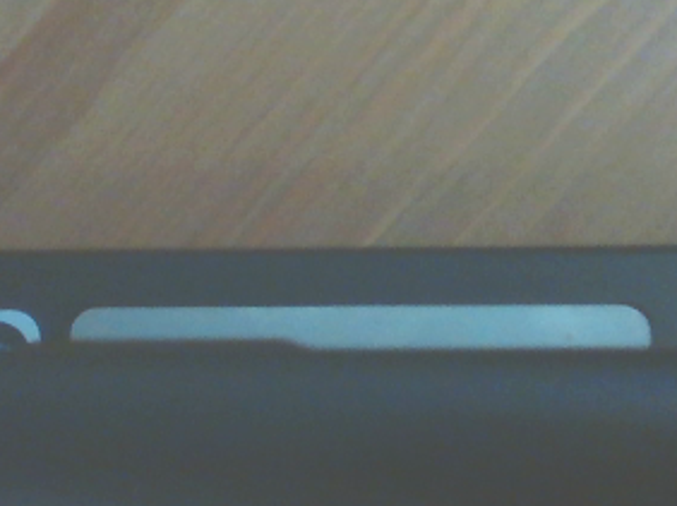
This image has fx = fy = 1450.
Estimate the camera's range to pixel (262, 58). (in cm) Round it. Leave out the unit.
23

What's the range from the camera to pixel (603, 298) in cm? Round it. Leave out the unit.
22

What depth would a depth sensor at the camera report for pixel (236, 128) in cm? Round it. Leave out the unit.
23

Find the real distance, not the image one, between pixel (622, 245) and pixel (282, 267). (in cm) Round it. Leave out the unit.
5

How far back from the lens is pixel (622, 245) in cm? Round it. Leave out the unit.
22

